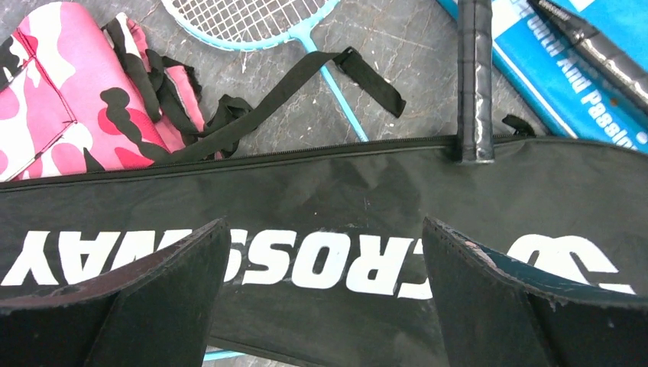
How far left/right must the TCP travel to sit in line with the blue cover at (536, 60) (cm)? Write numbers in words.
Nineteen centimetres right.
Euclidean distance, fingertips → the black cover at (341, 311) (cm)? Write numbers in words.
Fifteen centimetres.
How far away from the viewer does the blue cover at (536, 60) sit (cm)? Write numbers in words.
Twenty-nine centimetres.
How far should the hand move laterally to line up with the grey racket handle at (473, 141) (cm)? Write numbers in words.
Twelve centimetres right.
How much farther forward along the tool axis is the grey racket handle at (473, 141) than the fingertips (cm)? Write numbers in words.
Eleven centimetres.
